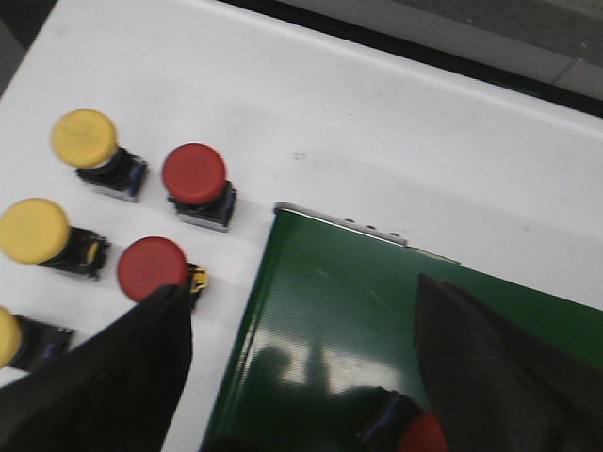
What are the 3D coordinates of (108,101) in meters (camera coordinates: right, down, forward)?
(-0.151, -0.081, 0.362)

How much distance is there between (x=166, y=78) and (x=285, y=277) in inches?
8.14

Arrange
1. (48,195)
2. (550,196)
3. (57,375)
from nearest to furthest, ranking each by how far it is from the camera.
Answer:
(57,375), (48,195), (550,196)

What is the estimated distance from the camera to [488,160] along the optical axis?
0.369 metres

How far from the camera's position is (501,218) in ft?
1.158

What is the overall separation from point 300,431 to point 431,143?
0.236 metres

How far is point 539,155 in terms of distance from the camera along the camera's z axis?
373 mm

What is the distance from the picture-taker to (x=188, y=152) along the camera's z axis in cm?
27.2

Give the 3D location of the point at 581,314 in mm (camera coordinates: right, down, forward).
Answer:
(158, 62, 263)

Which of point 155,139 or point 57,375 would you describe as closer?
point 57,375

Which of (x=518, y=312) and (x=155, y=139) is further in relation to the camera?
(x=155, y=139)

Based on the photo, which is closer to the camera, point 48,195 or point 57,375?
point 57,375

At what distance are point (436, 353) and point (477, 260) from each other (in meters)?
0.252

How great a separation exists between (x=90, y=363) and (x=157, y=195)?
0.275 metres

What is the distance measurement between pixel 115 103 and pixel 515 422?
358 millimetres

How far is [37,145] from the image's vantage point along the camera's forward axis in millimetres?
347

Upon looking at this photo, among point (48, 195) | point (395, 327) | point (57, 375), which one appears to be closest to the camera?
point (57, 375)

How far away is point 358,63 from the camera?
0.390 meters

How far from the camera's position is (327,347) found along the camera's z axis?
0.823ft

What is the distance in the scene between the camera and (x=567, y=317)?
0.262 m

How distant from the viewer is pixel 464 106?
0.383 m

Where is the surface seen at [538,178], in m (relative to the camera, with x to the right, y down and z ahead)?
(0.186, -0.021, 0.366)

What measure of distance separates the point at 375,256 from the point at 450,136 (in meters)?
0.157
